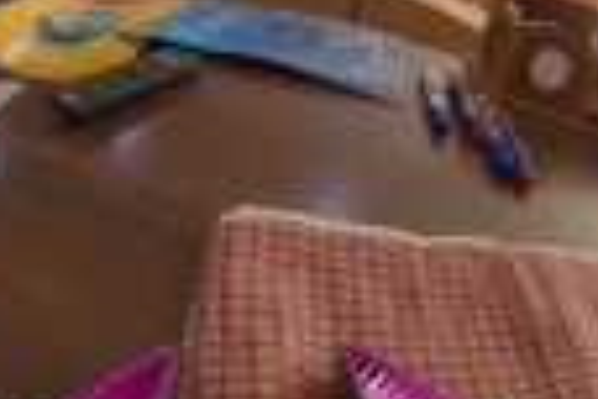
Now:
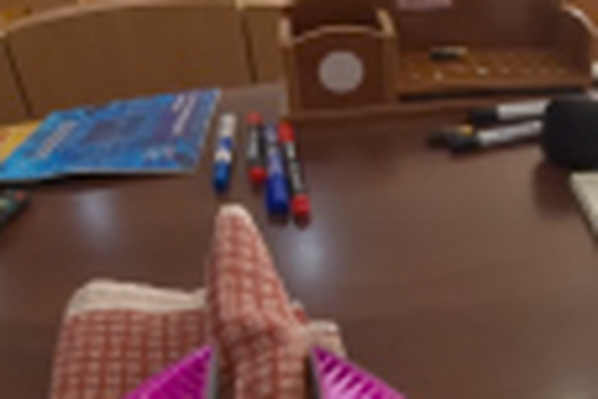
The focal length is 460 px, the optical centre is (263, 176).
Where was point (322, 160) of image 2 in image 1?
[526, 143]
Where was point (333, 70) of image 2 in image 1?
[543, 66]
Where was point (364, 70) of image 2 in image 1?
[568, 78]
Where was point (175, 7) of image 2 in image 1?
out of view
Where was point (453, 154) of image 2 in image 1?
out of view
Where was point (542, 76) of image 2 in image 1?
out of view
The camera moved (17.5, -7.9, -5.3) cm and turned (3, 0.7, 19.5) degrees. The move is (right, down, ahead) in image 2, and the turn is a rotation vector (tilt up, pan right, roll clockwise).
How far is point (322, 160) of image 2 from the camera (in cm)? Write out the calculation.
In image 1: (526, 143)
Lens distortion: too large to triangulate
Depth ≈ 46.2 cm
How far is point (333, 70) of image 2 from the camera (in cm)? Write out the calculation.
In image 1: (543, 66)
Lens distortion: too large to triangulate
Depth ≈ 49.5 cm
